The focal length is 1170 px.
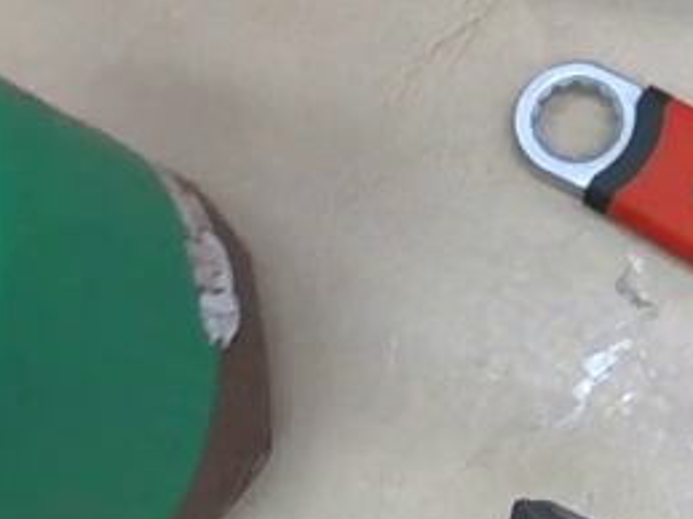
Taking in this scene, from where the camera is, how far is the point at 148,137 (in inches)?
12.92

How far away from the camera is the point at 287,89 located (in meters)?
0.324

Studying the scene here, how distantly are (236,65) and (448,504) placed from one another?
0.132m

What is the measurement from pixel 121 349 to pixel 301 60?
0.126 metres

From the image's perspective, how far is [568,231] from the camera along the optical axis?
308 millimetres

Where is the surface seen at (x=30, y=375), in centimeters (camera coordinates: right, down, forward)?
(-5.7, 2.1, 20.3)

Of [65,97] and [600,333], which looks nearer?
[600,333]

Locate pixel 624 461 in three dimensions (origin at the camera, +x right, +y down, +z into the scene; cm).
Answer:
(6.7, 5.0, 29.8)

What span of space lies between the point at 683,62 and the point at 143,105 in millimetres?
146

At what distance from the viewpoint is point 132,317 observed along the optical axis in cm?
22.9

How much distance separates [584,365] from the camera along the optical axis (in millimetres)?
302

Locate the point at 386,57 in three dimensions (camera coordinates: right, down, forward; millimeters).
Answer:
(10, -56, 321)

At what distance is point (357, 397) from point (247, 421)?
0.109 ft

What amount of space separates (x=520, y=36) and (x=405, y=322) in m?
0.083

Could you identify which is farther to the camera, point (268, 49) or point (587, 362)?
point (268, 49)

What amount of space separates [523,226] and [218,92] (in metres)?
0.092

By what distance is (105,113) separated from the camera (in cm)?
33.1

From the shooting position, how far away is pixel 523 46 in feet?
1.038

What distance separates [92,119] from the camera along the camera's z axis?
1.087ft

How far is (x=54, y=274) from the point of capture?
209 millimetres
